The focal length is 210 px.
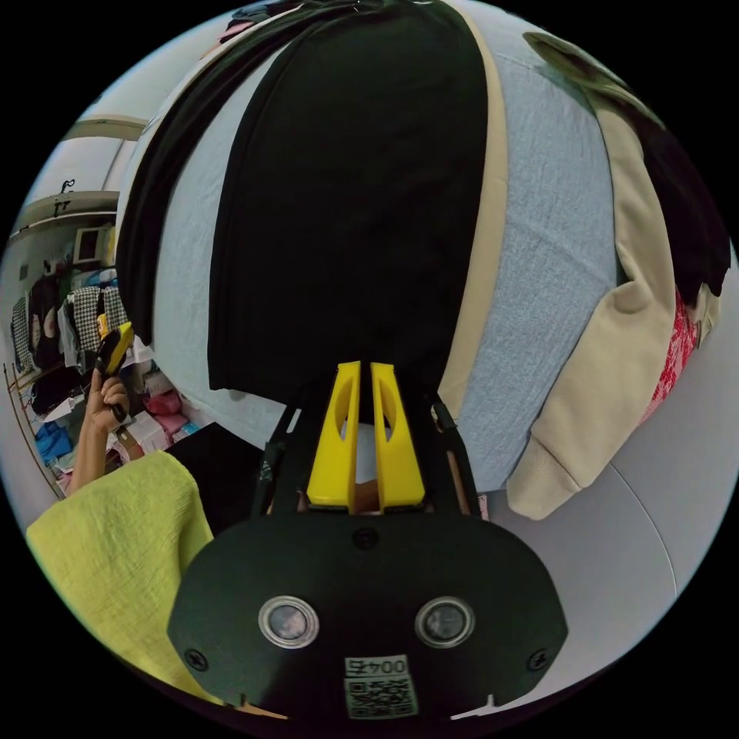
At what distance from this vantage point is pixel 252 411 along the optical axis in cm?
18.4

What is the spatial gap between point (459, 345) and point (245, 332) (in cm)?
16.0

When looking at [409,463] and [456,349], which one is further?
[456,349]

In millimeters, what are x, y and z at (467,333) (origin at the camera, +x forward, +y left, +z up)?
(126, -61, 26)

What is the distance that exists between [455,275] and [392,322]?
49 millimetres

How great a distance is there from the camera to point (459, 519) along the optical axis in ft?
0.15

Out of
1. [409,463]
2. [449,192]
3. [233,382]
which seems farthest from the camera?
[233,382]

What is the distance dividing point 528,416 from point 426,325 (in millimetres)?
108

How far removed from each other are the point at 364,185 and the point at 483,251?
0.09 metres

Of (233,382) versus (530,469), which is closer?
(530,469)

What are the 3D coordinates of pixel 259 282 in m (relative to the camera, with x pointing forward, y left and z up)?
(0.138, 0.083, 0.068)

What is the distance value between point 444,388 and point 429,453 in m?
0.08

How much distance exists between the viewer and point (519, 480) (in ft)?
0.43

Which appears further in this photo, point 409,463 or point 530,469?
point 530,469

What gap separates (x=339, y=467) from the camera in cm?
6.6

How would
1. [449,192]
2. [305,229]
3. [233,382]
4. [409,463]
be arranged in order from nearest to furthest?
1. [409,463]
2. [449,192]
3. [305,229]
4. [233,382]

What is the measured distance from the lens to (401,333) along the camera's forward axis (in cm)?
13.5

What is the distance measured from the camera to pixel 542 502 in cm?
12.1

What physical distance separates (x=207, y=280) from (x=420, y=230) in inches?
7.14

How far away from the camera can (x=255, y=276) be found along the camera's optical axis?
13.7 cm

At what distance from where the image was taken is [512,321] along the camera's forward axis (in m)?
0.12

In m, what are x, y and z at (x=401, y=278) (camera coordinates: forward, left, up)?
(0.123, -0.019, 0.059)

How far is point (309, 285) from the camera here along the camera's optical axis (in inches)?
5.28
